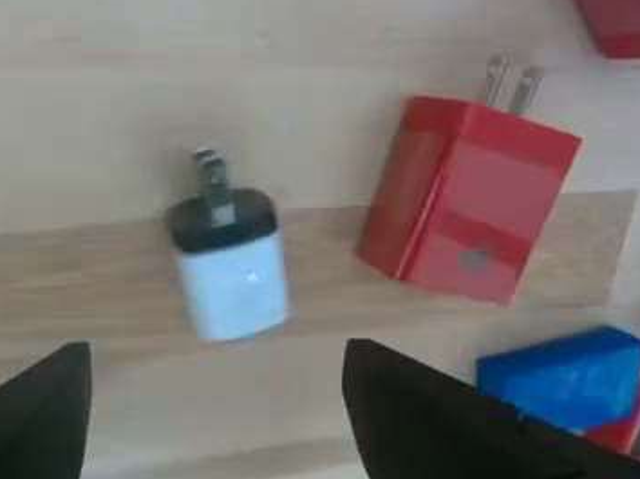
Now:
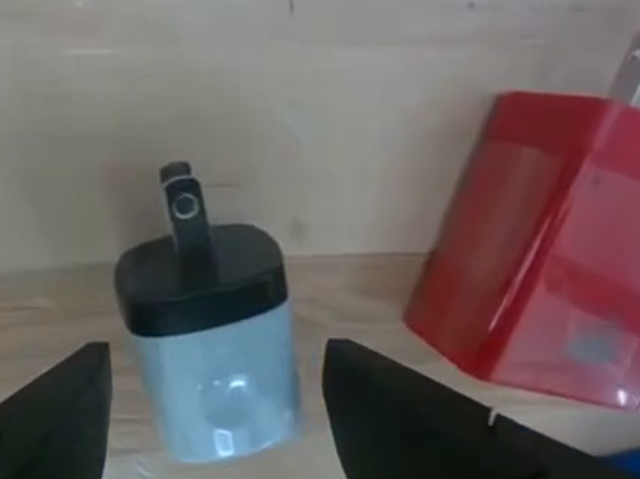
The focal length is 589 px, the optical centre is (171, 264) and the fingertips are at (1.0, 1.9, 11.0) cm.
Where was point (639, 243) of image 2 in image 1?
[496, 194]
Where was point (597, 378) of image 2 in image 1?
[479, 285]
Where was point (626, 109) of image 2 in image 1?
[475, 108]
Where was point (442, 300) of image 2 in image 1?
[379, 238]
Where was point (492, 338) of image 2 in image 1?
[409, 260]
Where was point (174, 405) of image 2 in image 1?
[202, 302]
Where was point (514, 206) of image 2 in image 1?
[417, 173]
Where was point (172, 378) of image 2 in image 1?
[201, 283]
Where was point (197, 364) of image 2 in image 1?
[219, 273]
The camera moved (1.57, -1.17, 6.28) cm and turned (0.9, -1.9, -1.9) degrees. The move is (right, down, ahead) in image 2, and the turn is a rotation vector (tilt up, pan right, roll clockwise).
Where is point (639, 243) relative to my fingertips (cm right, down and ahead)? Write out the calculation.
Same point in image 1: (496, 194)
Lens distortion: small
Corrected for the turn = (496, 194) rotated by (-0.9, 1.9, 1.9) degrees = (523, 213)
Parallax in x = 523 - 639 = -116 px
Pixels from centre = 523 - 171 = 352 px
Depth = (focal length * move right - pixels from centre * move ahead) / parallax = (589 * 1.57 - 352 * 6.28) / (-116) = (924.73 - 2210.56) / (-116) = -1285.83 / (-116) = 11.1 cm
Right of the camera ~ 9.0 cm
Down from the camera ~ -0.4 cm
From the fingertips = (right, down, depth) - fingertips = (9.0, -0.4, 11.1) - (1.0, 1.9, 11.0) = (8.0, -2.3, 0.1) cm
Between the fingers? no
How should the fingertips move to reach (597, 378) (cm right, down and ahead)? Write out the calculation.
Same point in image 1: (479, 285)
Lens distortion: small
Corrected for the turn = (479, 285) rotated by (-0.9, 1.9, 1.9) degrees = (504, 305)
Parallax in x = 504 - 597 = -93 px
Pixels from centre = 504 - 171 = 333 px
Depth = (focal length * move right - pixels from centre * move ahead) / parallax = (589 * 1.57 - 333 * 6.28) / (-93) = (924.73 - 2091.24) / (-93) = -1166.51 / (-93) = 12.5 cm
Right of the camera ~ 9.2 cm
Down from the camera ~ 2.5 cm
From the fingertips = (right, down, depth) - fingertips = (9.2, 2.5, 12.5) - (1.0, 1.9, 11.0) = (8.2, 0.6, 1.5) cm
Between the fingers? no
